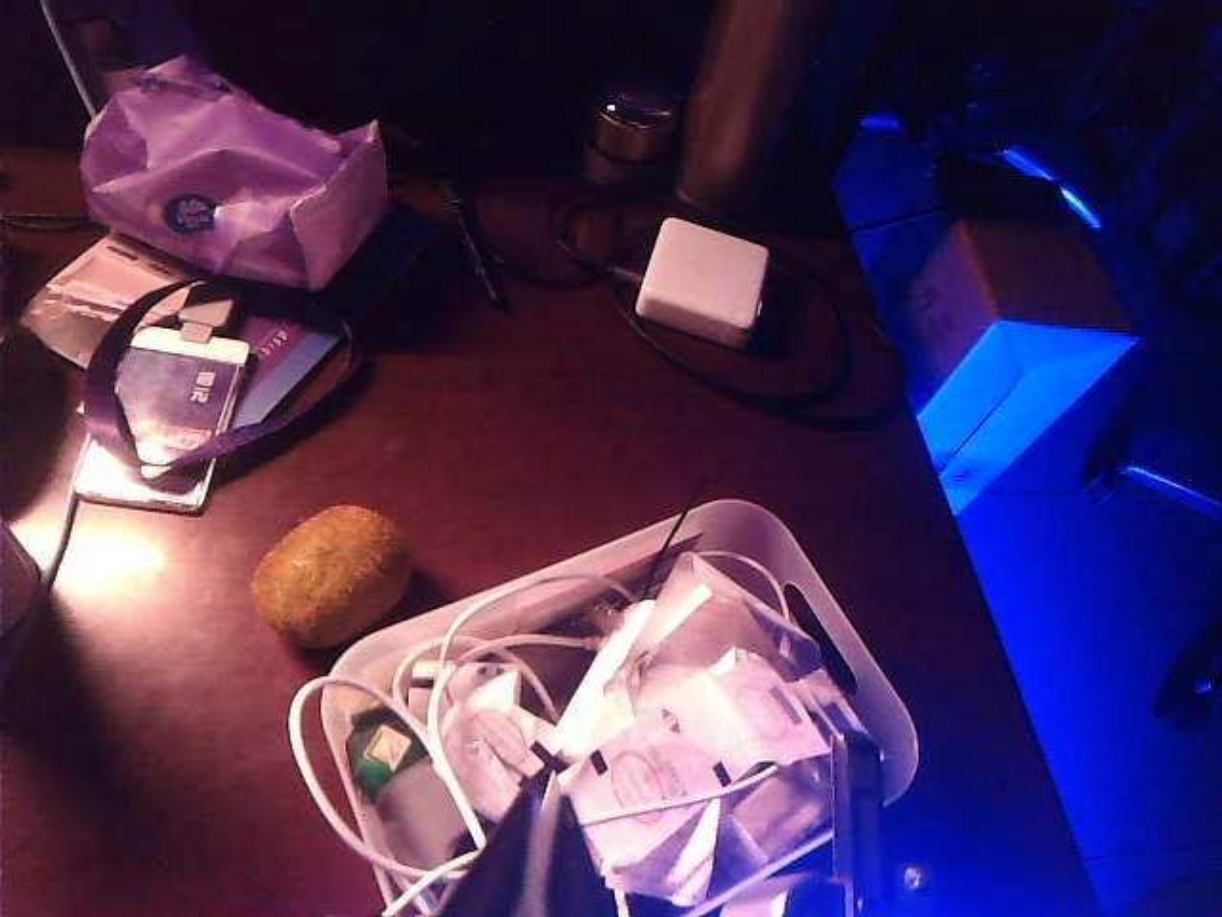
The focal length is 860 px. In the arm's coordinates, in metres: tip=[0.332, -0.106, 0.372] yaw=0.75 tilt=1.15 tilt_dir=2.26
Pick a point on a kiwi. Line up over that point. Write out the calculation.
Kiwi: pixel (333, 575)
Where the gripper would land: below the image
Offset right in the image: about -0.088 m
Offset up in the image: about 0.167 m
Image right, in the arm's axes = (cos(yaw), sin(yaw)) = (cos(0.75), sin(0.75)) = (0.732, 0.682)
Image up, in the arm's axes = (-sin(yaw), cos(yaw)) = (-0.682, 0.732)
Move = offset right * image right + offset up * image up = -0.088 * (0.732, 0.682) + 0.167 * (-0.682, 0.732) = (-0.178, 0.062) m
New position = tip + move = (0.332, -0.106) + (-0.178, 0.062) = (0.154, -0.044) m
Length of the move = sqrt((-0.178)^2 + 0.062^2) = 0.188 m
Already lined up (within 0.02 m)? 0.188 >= 0.02, so no
